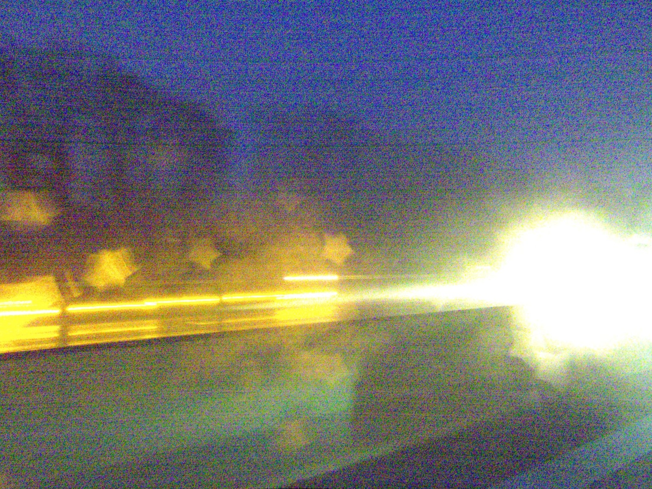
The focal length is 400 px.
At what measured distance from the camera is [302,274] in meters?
17.2

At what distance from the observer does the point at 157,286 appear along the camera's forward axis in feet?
45.2

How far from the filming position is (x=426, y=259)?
48.2 metres

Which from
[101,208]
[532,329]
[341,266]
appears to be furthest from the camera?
[341,266]

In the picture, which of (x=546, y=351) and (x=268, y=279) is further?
(x=268, y=279)

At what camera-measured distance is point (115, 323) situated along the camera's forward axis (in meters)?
12.9

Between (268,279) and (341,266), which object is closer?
(268,279)

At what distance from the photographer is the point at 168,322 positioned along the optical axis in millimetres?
13835

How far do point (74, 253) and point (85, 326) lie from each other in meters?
2.27

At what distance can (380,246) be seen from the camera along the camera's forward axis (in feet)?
149

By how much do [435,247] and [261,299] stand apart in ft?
126

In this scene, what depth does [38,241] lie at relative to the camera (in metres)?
12.0

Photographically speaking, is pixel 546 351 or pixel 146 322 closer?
pixel 546 351

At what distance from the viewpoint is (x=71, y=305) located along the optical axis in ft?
40.2

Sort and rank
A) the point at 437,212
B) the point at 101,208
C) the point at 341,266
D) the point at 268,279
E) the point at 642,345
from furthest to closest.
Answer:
the point at 437,212 > the point at 341,266 > the point at 101,208 > the point at 268,279 > the point at 642,345

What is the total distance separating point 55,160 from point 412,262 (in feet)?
132

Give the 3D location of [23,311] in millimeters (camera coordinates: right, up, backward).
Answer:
(-9052, -1932, -11505)

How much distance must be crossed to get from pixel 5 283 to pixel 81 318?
7.48 feet

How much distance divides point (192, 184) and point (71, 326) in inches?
1075

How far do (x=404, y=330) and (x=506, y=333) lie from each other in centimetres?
139

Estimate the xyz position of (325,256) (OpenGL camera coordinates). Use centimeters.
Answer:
(-3, -117, -4055)

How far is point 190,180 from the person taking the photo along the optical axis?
3798 cm

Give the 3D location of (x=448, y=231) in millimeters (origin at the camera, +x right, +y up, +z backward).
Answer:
(16829, 1706, -56485)
